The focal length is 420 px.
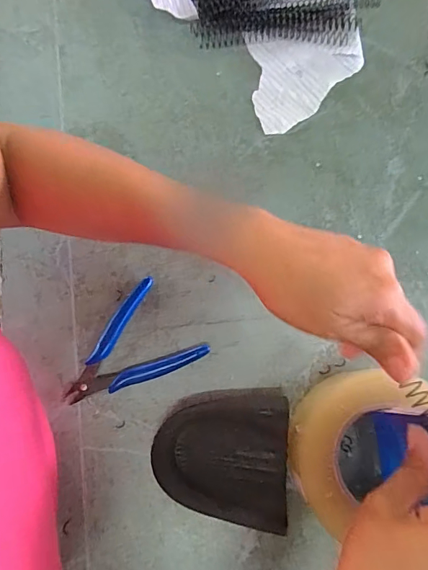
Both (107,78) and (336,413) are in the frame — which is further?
(107,78)

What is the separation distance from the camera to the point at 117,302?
384 millimetres

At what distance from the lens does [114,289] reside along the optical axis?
0.39 metres

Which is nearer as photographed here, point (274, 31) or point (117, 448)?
point (117, 448)

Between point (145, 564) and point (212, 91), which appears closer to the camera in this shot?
point (145, 564)

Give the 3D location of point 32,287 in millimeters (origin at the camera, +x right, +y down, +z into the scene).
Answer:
(-165, 3, 387)

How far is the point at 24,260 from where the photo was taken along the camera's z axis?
1.295 feet

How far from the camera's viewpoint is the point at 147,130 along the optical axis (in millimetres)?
422

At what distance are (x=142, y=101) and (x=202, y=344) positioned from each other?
0.822 ft

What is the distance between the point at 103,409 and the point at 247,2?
16.76 inches

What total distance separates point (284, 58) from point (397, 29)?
0.420 ft

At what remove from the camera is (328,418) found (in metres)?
0.32

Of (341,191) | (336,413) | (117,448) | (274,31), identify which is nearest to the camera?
(336,413)

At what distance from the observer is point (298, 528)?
13.41 inches

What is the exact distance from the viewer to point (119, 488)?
34.9cm

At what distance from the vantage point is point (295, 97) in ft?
1.41

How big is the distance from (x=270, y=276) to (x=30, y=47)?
391 mm

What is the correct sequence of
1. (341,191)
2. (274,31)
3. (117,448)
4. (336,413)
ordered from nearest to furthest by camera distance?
(336,413), (117,448), (341,191), (274,31)

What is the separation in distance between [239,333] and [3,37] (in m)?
0.39

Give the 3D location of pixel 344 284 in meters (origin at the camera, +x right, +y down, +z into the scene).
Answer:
(0.068, 0.000, 0.224)

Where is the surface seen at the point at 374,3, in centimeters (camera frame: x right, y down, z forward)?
(17.2, -30.1, 45.8)

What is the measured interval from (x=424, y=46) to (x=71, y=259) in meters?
0.42

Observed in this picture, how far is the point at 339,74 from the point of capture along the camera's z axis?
17.20 inches
